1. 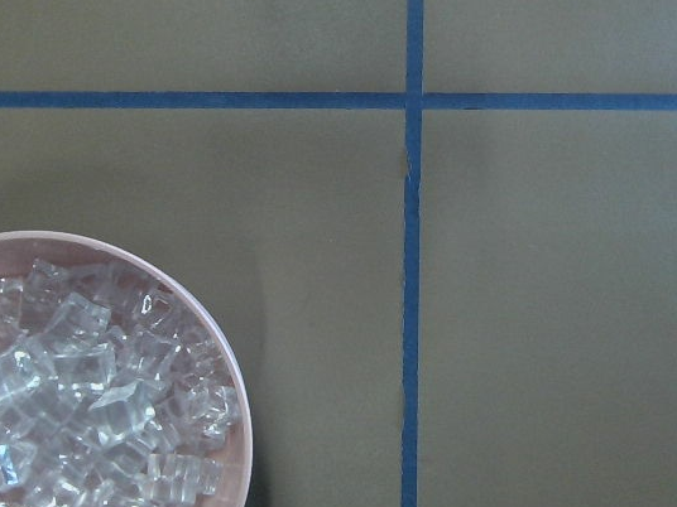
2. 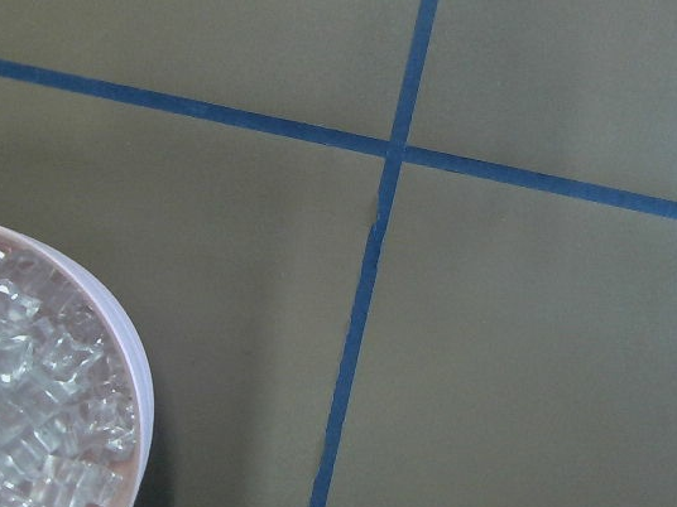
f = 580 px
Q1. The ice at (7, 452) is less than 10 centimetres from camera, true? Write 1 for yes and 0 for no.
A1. 0

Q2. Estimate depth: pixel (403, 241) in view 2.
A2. 35.3 centimetres

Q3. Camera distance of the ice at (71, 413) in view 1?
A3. 30.3 centimetres

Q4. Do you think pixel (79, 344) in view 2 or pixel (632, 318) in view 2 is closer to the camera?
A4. Pixel (79, 344) in view 2

